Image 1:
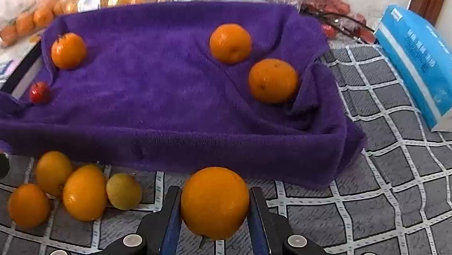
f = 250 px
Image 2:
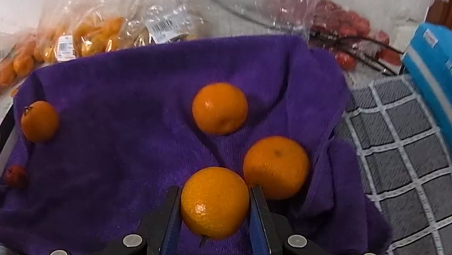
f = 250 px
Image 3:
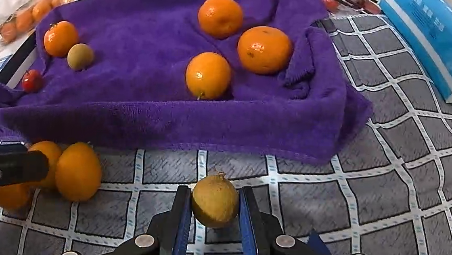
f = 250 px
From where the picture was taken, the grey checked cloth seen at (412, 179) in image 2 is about 6 inches away.
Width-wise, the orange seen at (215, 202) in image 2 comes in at 1 inch.
